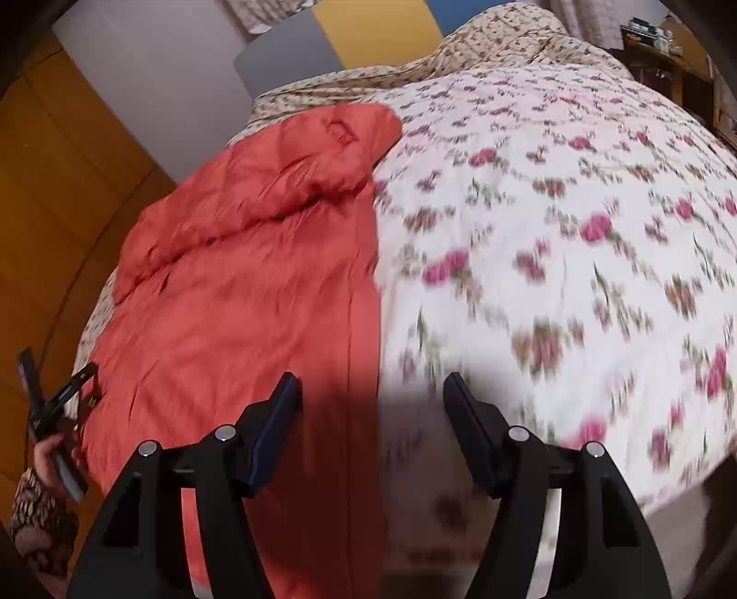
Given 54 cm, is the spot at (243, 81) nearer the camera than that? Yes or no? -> No
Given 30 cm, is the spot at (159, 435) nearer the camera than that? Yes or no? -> Yes
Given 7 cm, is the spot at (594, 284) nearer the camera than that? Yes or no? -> No
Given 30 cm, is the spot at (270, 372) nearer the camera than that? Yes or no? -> Yes
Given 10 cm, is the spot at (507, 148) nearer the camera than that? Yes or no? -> No
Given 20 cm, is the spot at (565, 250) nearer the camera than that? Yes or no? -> Yes
